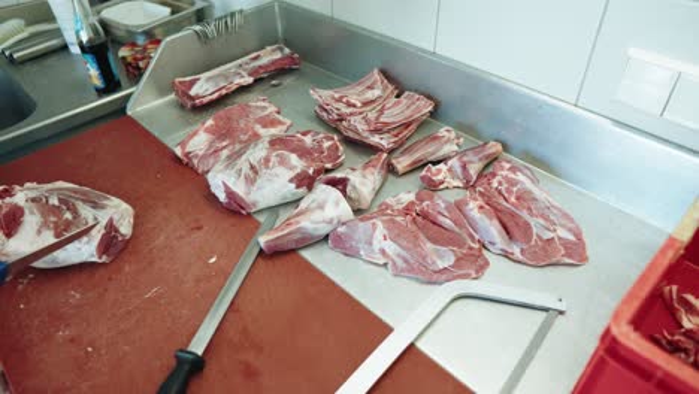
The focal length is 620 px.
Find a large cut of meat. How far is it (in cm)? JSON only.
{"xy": [414, 239], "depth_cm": 100.0}
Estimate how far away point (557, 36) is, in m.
1.03
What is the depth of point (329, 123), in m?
1.30
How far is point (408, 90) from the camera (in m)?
1.33
